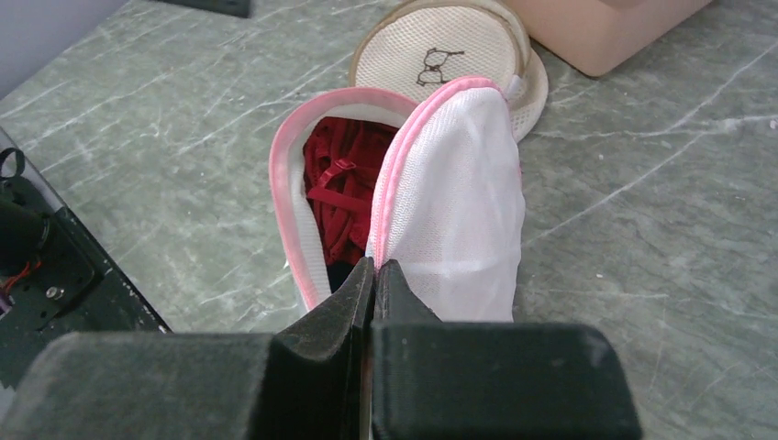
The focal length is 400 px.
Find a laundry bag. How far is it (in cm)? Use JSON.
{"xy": [395, 171], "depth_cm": 14.2}
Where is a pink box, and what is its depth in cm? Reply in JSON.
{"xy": [595, 32], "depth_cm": 32.6}
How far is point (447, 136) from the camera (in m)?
0.15
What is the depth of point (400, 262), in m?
0.14
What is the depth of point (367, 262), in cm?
13.6
